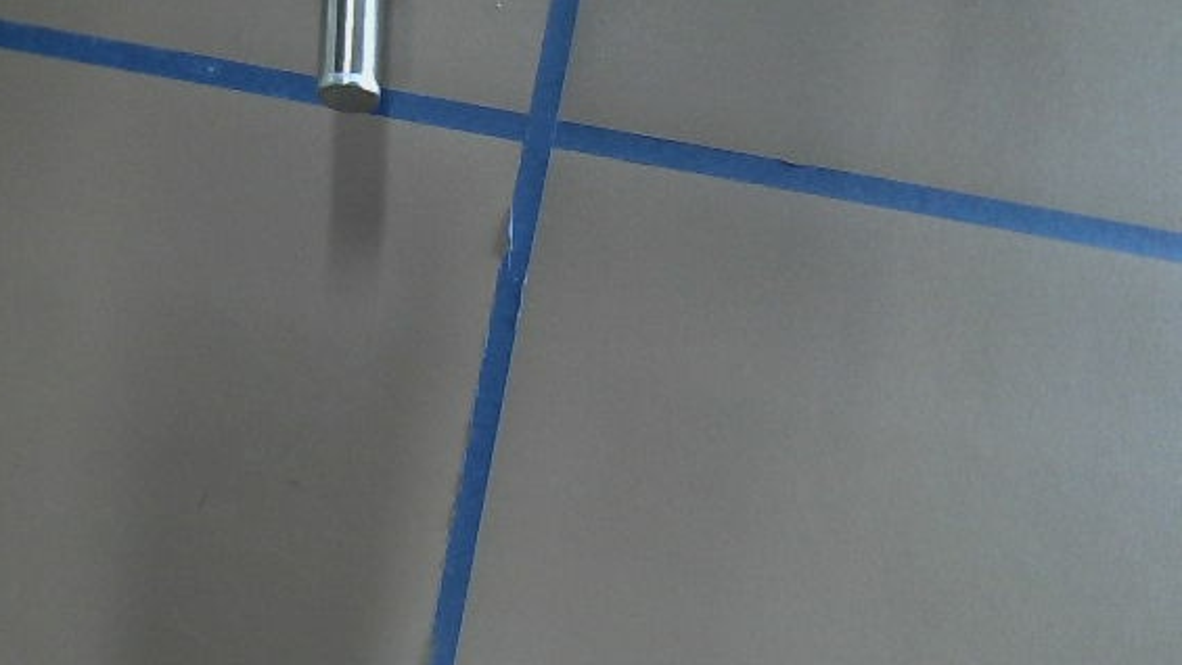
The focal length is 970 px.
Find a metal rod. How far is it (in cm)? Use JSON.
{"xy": [352, 11], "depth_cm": 28.6}
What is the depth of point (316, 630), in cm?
33.9
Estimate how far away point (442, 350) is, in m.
0.341
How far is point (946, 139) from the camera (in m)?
0.342
